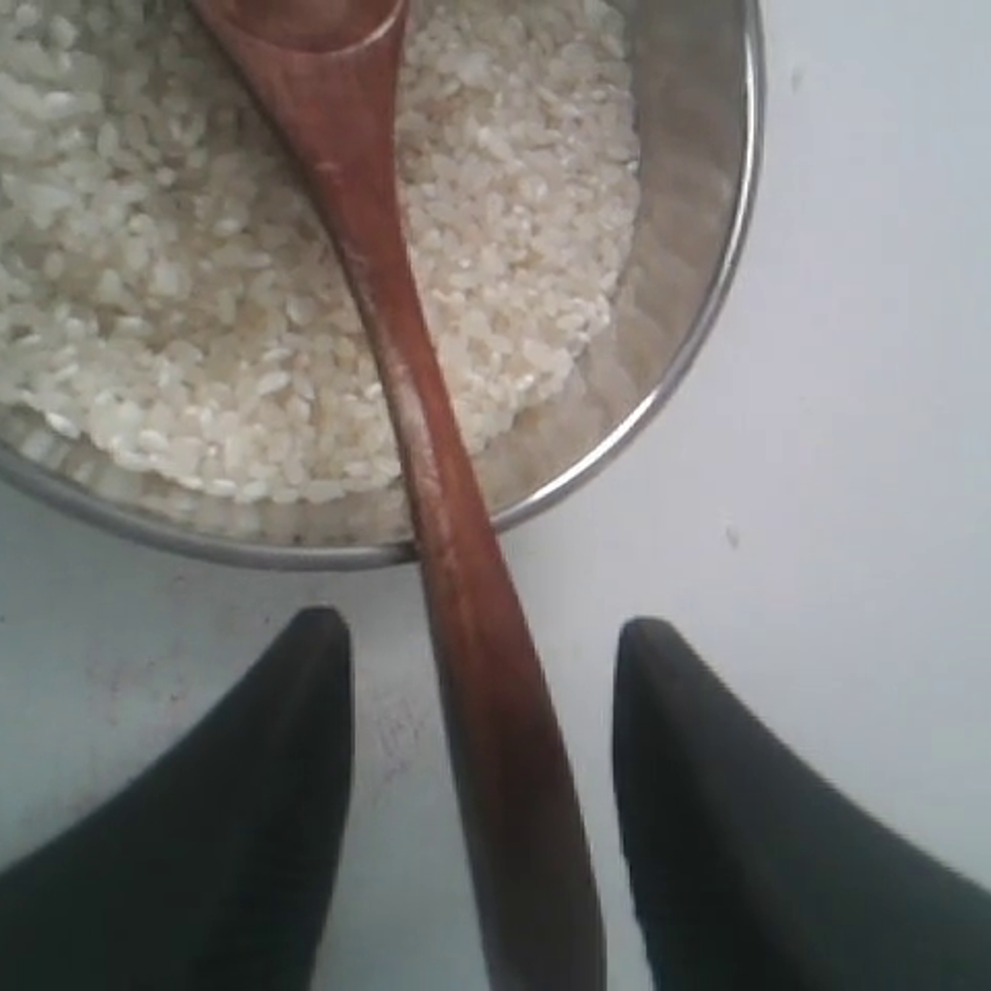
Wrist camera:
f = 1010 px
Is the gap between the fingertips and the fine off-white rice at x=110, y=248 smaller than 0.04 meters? nope
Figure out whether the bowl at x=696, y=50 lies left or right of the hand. right
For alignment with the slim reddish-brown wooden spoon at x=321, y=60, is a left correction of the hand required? yep
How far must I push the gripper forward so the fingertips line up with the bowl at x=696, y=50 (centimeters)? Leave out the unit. 7
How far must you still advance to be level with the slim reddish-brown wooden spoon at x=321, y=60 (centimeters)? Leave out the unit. 4
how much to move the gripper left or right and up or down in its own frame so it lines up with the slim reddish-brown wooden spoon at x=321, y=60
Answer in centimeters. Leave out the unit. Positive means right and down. (-2, -7)
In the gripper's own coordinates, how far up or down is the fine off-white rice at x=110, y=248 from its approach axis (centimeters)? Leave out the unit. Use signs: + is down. -5
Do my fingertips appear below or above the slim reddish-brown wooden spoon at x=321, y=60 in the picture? below
